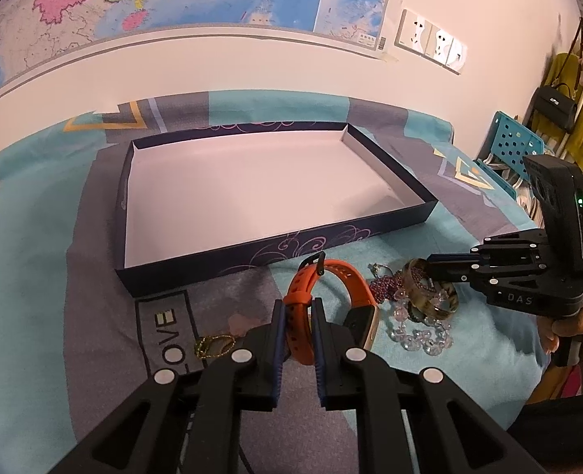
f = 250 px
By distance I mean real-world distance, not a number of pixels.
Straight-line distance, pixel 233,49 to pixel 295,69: 0.112 meters.
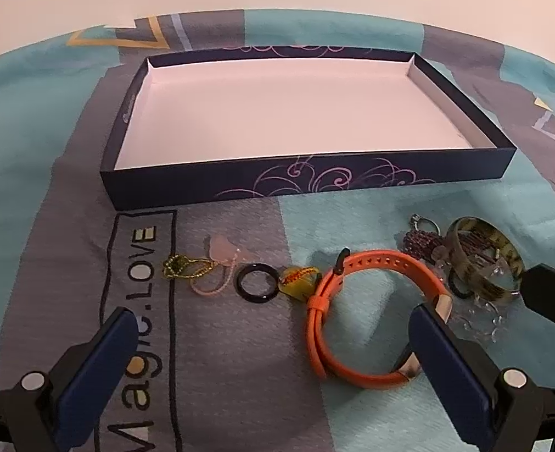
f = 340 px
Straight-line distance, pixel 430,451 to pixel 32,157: 0.340 meters.
